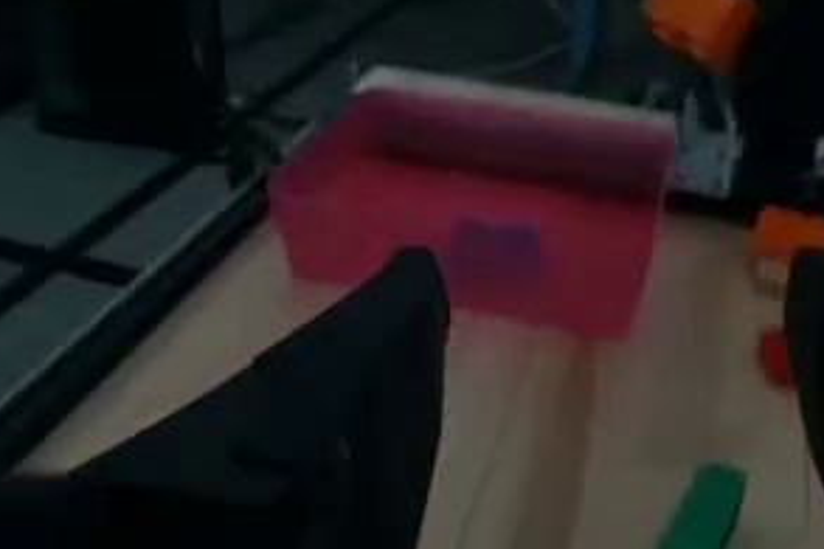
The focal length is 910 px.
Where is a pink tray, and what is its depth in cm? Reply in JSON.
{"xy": [504, 187], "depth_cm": 72.9}
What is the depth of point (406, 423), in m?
0.08
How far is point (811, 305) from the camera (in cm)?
9.9
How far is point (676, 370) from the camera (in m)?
0.55
